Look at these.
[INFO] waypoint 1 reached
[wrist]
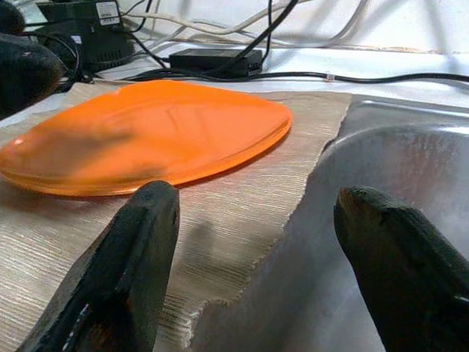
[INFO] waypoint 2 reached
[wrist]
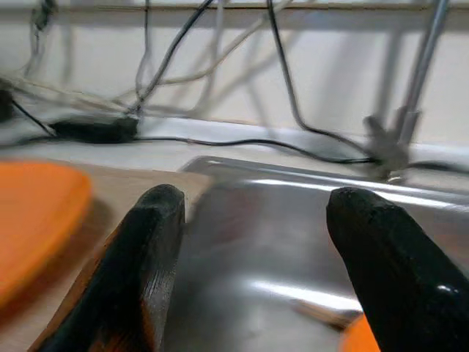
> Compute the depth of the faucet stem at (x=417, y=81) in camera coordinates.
33.2 cm.
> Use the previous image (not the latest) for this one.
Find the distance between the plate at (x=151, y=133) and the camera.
26.6 cm.
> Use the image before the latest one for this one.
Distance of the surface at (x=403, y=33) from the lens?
36.6 cm.
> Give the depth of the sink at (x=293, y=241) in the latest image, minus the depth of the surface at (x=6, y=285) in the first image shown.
25.9 cm.
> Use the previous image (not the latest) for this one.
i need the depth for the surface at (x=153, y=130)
26.8 cm.
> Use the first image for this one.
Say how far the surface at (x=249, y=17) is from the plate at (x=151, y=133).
27.9 cm.
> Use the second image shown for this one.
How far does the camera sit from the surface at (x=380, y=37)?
37.9 cm.
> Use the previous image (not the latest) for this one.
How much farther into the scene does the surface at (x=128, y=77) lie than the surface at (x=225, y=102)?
18.2 cm.
